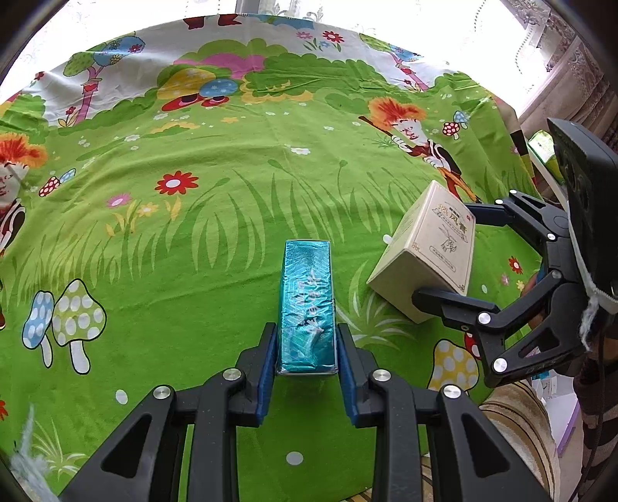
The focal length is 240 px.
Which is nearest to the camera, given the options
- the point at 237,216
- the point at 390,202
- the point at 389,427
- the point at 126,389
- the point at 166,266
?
the point at 389,427

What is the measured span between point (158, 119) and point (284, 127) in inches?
6.64

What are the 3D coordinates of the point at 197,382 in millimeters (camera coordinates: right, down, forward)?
(-62, 67, 116)

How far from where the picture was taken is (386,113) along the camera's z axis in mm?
307

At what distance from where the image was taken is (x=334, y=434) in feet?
0.382

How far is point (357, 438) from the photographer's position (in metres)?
0.117

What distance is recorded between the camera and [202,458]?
1.54 inches

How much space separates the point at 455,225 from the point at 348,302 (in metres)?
0.096

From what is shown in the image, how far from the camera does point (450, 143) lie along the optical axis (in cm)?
30.2

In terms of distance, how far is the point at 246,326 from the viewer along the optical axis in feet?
0.453

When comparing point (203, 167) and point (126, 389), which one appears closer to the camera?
point (126, 389)

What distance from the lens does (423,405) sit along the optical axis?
2.48 inches

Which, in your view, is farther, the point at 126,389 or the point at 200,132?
the point at 200,132

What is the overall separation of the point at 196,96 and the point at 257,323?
0.320m

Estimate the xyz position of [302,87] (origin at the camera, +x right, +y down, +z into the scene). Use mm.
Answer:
(-3, -274, 288)

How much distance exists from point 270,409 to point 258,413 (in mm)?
65

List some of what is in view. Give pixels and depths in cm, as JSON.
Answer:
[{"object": "cream box", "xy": [429, 251], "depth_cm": 12.5}, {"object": "slim teal box", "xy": [307, 305], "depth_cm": 10.7}, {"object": "bright green cartoon tablecloth", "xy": [240, 201], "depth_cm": 18.0}]

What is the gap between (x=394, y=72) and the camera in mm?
333
